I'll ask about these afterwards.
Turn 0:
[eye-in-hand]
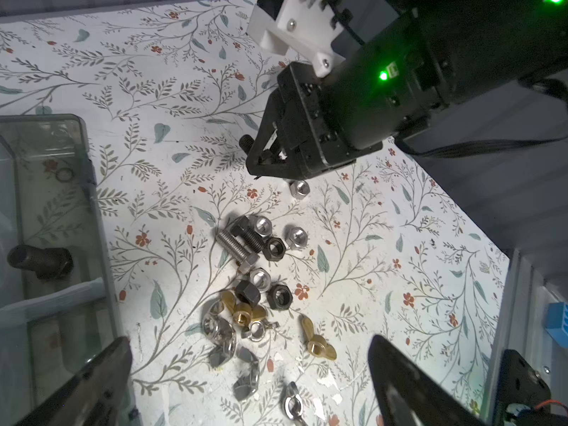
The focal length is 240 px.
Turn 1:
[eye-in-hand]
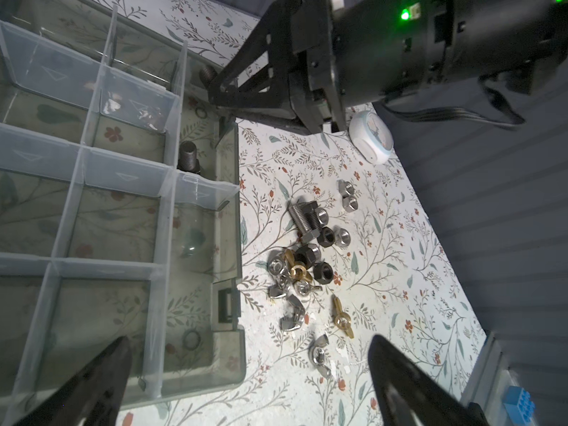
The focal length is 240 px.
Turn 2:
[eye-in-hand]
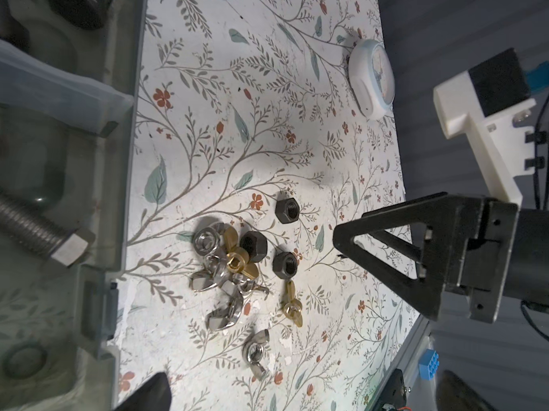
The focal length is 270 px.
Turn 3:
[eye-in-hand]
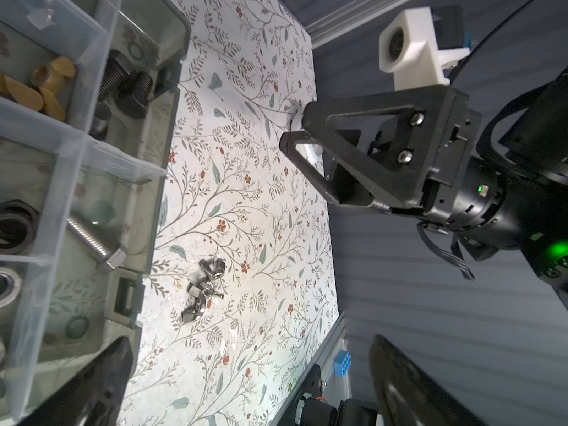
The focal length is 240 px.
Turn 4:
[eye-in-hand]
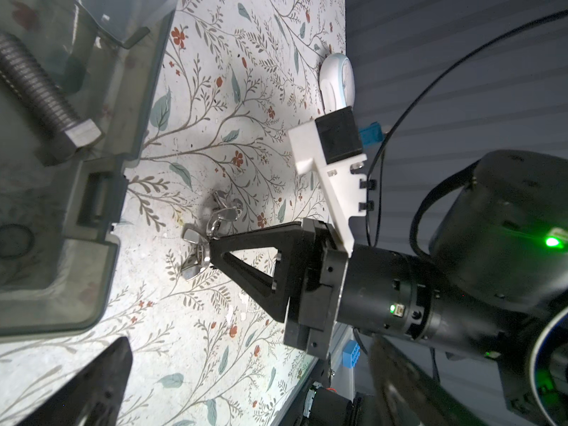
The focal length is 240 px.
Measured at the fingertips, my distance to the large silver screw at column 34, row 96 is 139mm.
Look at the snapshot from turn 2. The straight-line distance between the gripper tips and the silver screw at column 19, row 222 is 148mm.
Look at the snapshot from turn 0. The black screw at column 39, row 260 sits 174mm from the gripper's fingertips.
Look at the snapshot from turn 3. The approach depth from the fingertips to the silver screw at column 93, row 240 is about 97mm.
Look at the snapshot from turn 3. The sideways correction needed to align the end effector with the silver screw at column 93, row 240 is 119mm to the left.
